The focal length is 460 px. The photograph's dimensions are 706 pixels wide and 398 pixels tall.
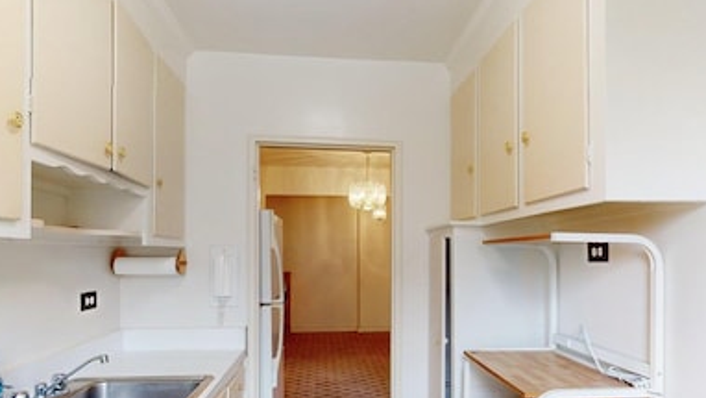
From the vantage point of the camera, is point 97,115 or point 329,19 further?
point 329,19

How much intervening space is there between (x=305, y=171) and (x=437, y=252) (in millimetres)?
4568

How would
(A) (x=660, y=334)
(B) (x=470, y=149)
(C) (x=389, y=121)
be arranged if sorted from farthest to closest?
(C) (x=389, y=121) → (B) (x=470, y=149) → (A) (x=660, y=334)

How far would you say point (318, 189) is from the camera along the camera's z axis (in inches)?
259

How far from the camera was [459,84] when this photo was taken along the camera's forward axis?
248 centimetres

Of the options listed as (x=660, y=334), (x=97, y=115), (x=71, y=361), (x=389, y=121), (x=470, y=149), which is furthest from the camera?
(x=389, y=121)

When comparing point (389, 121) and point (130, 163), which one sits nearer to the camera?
point (130, 163)

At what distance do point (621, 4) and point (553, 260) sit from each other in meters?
1.10

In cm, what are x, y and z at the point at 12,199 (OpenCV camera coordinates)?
(-78, 1, 109)

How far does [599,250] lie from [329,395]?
3.35m

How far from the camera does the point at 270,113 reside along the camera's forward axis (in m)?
2.61

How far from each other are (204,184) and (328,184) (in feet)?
13.5

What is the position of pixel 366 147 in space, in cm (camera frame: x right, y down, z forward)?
(9, -28, 265)

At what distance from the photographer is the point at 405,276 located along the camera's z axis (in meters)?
2.55

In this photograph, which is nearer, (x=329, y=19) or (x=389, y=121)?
(x=329, y=19)

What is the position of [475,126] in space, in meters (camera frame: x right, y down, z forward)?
(0.57, -0.32, 2.11)

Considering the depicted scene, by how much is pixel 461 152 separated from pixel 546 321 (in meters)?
0.94

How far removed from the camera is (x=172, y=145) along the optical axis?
7.50ft

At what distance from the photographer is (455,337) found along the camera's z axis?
194 cm

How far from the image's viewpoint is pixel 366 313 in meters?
7.34

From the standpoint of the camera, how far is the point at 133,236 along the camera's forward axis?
1863 mm

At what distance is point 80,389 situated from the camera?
167 centimetres

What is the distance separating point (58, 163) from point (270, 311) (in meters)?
1.51
